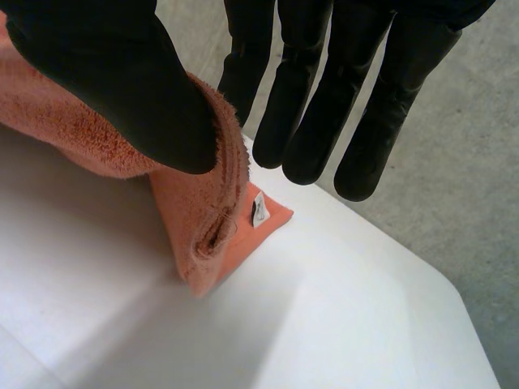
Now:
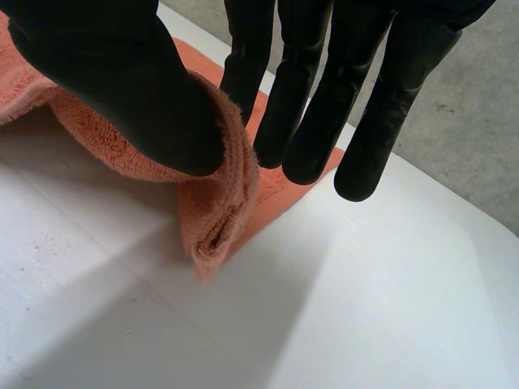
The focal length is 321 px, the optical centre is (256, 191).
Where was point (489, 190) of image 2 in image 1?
[427, 240]
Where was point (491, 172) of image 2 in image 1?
[428, 224]
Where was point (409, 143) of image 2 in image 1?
hidden
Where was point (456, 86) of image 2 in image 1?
[395, 146]
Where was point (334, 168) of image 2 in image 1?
[278, 229]
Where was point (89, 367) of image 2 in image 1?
out of view
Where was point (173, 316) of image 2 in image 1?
out of view
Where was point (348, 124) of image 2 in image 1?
hidden
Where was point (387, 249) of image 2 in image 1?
[318, 314]
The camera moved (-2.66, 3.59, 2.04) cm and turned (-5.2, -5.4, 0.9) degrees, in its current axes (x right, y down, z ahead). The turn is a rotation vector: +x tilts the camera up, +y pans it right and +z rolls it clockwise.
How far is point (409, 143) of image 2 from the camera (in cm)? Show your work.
Match in image 1: hidden, so can't triangulate
Depth ≈ 58.4 cm
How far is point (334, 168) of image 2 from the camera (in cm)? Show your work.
Match in image 1: (278, 229)
Lens distortion: small
Without the rotation = (278, 229) rotated by (5.2, 5.4, -0.9) degrees = (309, 199)
Shift in y = 199 - 168 = 31 px
Pixels from centre = 199 - 191 = 8 px
Depth = (focal length · move down - pixels from centre · move ahead) / shift = (321 · 3.59 - 8 · 2.04) / 31 = (1152.39 - 16.32) / 31 = 1136.07 / 31 = 36.6 cm
